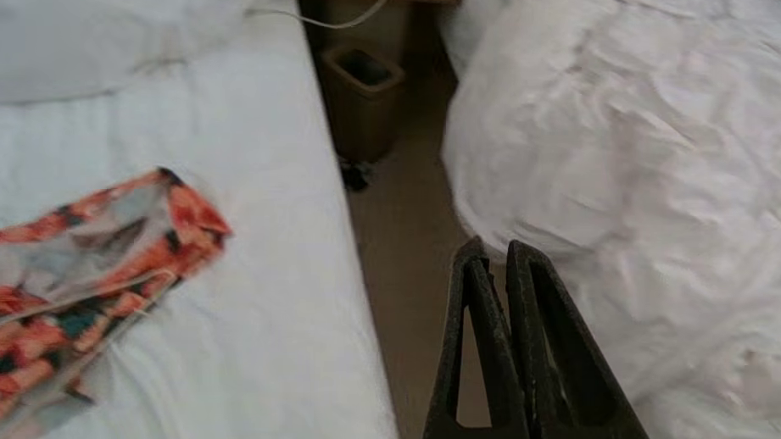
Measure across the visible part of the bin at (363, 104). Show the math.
Real span ≈ 33.0 cm
Edge pixels: (363, 44), (363, 161)
Span in pixels = 161 − 44 = 117 px
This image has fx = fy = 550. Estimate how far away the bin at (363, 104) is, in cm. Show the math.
Distance from the camera = focal length × real span / span in pixels = 550 × 33.0 / 117 = 155.1 cm
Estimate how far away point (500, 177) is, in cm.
117.0
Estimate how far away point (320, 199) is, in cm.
89.6
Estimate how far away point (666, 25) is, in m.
1.154
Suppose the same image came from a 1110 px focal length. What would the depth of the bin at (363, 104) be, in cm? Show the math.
Distance from the camera = focal length × real span / span in pixels = 1110 × 33.0 / 117 = 313.1 cm
